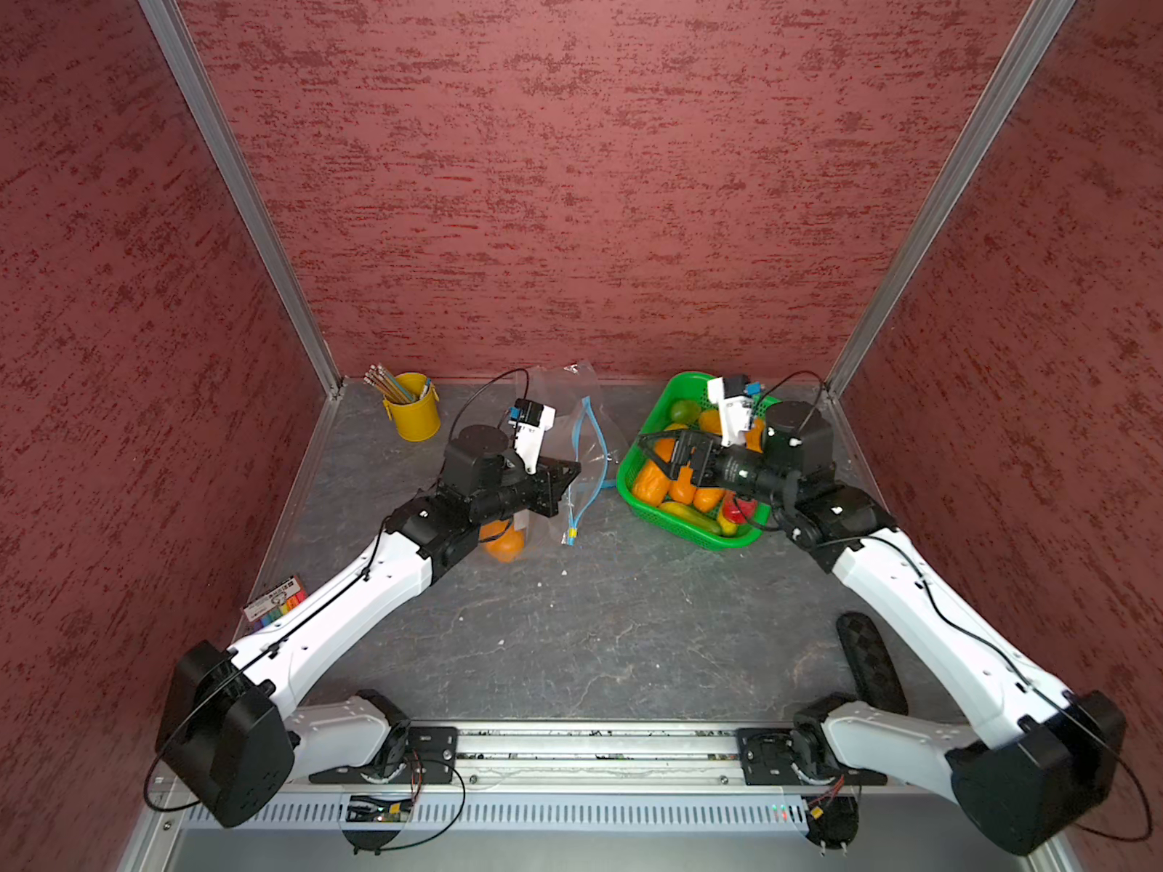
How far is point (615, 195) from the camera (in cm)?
90.8
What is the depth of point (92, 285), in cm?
62.8
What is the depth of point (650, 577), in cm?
93.5
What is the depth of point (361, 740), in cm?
60.4
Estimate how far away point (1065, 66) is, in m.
0.710
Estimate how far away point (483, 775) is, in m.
0.746
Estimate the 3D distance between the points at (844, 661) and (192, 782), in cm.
86.5
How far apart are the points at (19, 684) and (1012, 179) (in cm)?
141.7
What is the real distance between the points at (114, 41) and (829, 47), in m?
0.944
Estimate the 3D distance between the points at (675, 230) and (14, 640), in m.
1.052
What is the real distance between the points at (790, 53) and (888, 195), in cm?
32.5
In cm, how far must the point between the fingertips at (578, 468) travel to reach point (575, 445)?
3.5
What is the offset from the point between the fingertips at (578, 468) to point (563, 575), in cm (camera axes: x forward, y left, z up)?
17.6, 2.1, -20.3
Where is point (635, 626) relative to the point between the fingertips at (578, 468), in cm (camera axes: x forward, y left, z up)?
12.0, -9.9, -27.3
